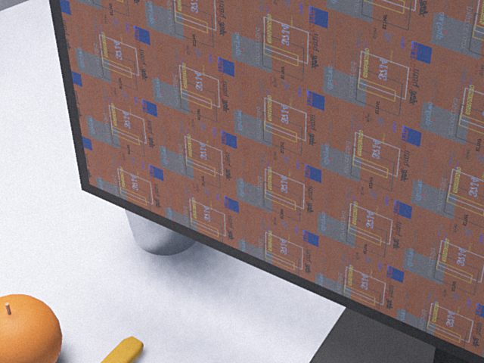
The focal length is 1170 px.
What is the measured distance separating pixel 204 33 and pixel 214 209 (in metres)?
0.141

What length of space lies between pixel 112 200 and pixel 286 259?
13.6cm

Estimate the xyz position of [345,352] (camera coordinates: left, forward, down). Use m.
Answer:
(-0.070, 0.799, 0.117)

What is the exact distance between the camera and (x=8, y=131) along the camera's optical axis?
3.188 feet

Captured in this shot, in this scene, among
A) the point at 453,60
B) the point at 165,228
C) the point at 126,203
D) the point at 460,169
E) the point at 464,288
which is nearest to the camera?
the point at 453,60

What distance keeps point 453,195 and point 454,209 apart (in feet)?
0.034

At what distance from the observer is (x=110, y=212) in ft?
2.975

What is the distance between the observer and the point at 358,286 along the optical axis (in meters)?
0.710

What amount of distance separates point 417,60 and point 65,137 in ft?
1.513

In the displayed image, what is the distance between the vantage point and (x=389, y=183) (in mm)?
635

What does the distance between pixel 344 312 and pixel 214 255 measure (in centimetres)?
11.2

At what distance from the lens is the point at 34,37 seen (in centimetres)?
105.7

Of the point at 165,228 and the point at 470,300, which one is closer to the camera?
the point at 470,300

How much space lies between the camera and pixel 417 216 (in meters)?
0.640

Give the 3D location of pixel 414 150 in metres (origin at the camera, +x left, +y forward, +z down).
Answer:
(-0.090, 0.608, -0.016)

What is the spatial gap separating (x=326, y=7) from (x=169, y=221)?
0.801 feet

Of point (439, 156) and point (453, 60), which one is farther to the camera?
point (439, 156)

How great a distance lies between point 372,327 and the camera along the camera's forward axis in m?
0.813

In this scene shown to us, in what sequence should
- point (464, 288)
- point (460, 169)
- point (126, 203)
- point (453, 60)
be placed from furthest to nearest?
1. point (126, 203)
2. point (464, 288)
3. point (460, 169)
4. point (453, 60)

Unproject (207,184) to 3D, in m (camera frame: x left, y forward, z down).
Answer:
(0.021, 0.724, 0.002)

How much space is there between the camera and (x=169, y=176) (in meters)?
0.739

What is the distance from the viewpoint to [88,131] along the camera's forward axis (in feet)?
2.475
